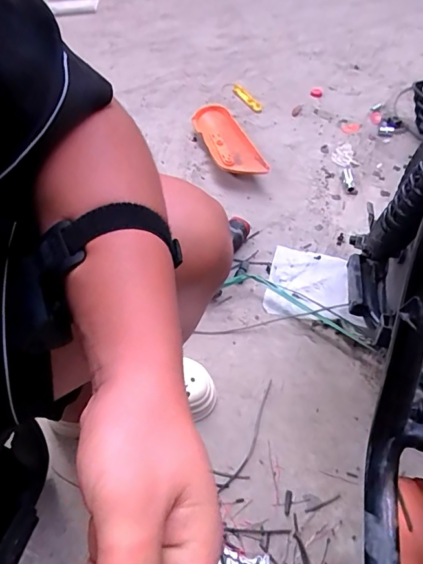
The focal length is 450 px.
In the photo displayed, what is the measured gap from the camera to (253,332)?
2.765 feet

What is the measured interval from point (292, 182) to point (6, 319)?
0.818m

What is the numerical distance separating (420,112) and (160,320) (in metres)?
1.062

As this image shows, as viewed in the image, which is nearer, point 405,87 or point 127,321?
point 127,321

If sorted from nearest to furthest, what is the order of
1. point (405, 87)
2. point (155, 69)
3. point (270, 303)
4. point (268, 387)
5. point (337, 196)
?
point (268, 387) → point (270, 303) → point (337, 196) → point (405, 87) → point (155, 69)

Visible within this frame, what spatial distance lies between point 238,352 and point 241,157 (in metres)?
0.487

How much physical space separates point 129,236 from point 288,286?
2.174ft

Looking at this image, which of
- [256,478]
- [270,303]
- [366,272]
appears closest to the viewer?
[366,272]

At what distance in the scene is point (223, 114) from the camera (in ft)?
3.665

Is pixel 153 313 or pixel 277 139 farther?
pixel 277 139

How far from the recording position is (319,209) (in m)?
1.008

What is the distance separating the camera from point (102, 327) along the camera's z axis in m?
0.248

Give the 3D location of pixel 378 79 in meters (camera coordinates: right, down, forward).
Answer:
(0.435, -0.528, 1.168)

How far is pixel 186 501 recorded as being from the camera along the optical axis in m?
0.185

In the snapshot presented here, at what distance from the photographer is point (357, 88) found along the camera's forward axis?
3.800 feet

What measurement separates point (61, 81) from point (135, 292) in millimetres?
143

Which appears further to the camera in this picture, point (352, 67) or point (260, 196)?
point (352, 67)

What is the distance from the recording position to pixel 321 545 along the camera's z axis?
2.119 ft

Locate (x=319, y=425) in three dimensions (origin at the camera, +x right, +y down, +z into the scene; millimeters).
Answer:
(180, 239, 750)

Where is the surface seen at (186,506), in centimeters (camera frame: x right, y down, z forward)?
(-1.0, 9.2, 18.5)

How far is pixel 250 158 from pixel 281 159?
0.092 meters

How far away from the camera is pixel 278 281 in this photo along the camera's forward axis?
0.910 metres

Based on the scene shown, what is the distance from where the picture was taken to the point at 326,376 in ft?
2.622
